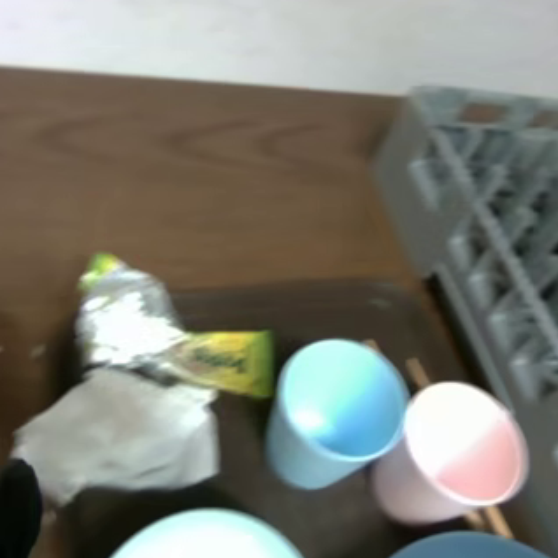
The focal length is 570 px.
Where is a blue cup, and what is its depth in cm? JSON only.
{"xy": [334, 429], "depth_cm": 39.5}
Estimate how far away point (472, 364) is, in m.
0.47
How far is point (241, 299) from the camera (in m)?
0.46
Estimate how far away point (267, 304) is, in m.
0.46
